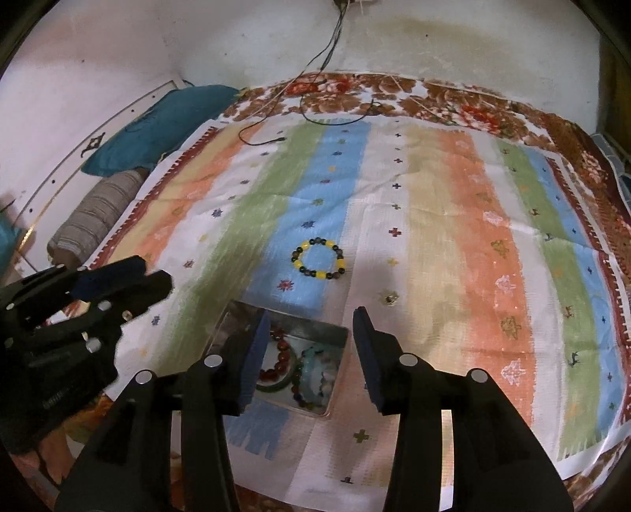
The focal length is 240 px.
- real distance the spot at pixel x=339, y=101 to the spot at pixel x=456, y=338: 811mm
- camera depth of the spot at pixel x=168, y=144: 665mm
- line length the spot at pixel x=271, y=106 to the spot at pixel x=276, y=285: 754mm
- distance camera to the spot at pixel x=276, y=285: 341mm
- dist the spot at pixel x=274, y=399 to the spot at pixel x=168, y=144: 840mm
- greater camera distance (the spot at pixel x=274, y=399, the spot at pixel x=376, y=62): The spot at pixel x=376, y=62
- further back: the spot at pixel x=339, y=101 or the spot at pixel x=456, y=338: The spot at pixel x=339, y=101
- the spot at pixel x=271, y=106 camera distance: 774mm
